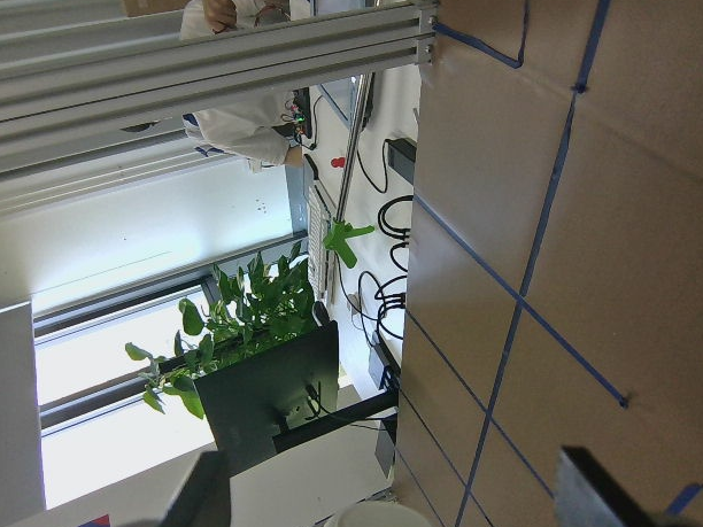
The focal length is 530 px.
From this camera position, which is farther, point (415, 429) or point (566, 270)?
point (415, 429)

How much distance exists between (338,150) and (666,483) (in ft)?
2.908

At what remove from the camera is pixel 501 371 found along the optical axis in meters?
0.705

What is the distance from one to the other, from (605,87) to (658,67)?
1.91 inches

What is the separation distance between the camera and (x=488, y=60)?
53.6cm

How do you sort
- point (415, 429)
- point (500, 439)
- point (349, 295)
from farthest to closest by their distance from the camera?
point (349, 295)
point (415, 429)
point (500, 439)

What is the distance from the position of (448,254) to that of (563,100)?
0.302m

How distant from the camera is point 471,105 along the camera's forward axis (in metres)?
0.584

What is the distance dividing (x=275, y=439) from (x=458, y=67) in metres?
0.948

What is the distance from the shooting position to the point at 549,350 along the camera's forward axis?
593 millimetres

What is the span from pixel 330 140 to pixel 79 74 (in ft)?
2.555

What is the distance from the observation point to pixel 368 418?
4.125 ft

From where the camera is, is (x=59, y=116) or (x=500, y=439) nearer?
(x=59, y=116)

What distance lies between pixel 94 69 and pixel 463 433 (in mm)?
731

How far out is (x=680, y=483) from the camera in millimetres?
479

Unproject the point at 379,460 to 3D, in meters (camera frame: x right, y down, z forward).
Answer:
(0.077, 0.539, 1.453)

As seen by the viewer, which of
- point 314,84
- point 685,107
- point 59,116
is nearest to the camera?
point 685,107

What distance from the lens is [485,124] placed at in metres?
0.574

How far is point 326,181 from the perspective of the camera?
4.349 feet

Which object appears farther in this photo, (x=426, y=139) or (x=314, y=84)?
(x=426, y=139)

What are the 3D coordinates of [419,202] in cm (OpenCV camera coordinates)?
(9.7, -8.6, 76.0)

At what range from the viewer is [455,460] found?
3.093ft

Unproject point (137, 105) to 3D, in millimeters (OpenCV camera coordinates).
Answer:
(-199, -148, 497)
